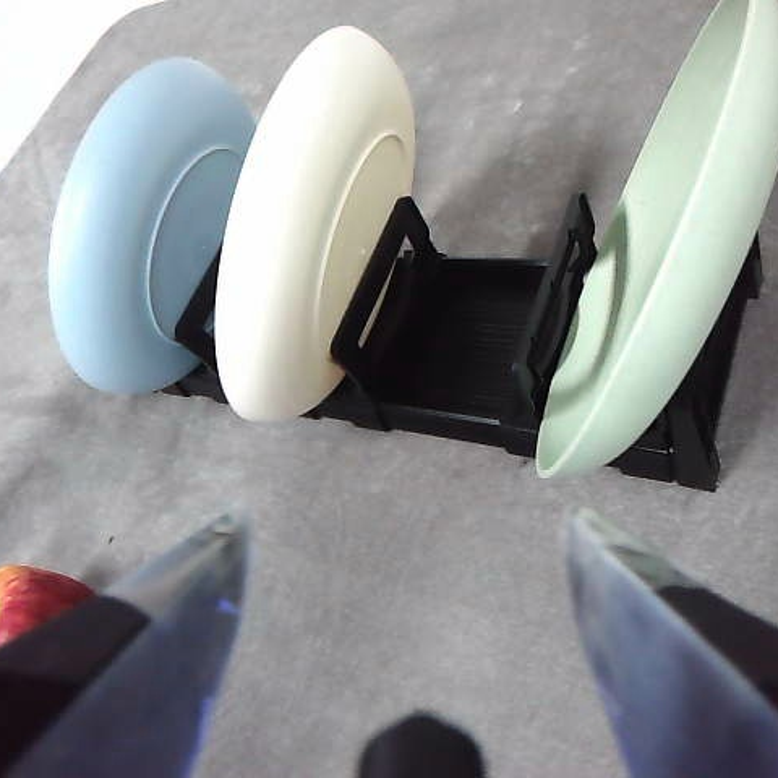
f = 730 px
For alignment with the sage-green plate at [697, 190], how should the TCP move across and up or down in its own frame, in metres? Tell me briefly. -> You'd move 0.077 m right and 0.051 m up.
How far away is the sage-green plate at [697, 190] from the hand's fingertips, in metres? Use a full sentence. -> The straight-line distance between the gripper tips and the sage-green plate at [697, 190] is 0.127 m.
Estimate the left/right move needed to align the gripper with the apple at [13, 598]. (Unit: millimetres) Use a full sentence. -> In the left-right direction, the apple at [13, 598] is displaced from the claw by 211 mm left.
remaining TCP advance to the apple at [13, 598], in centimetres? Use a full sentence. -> Moving straight along its axis, the tool tip reaches the level of the apple at [13, 598] after 21.0 cm.
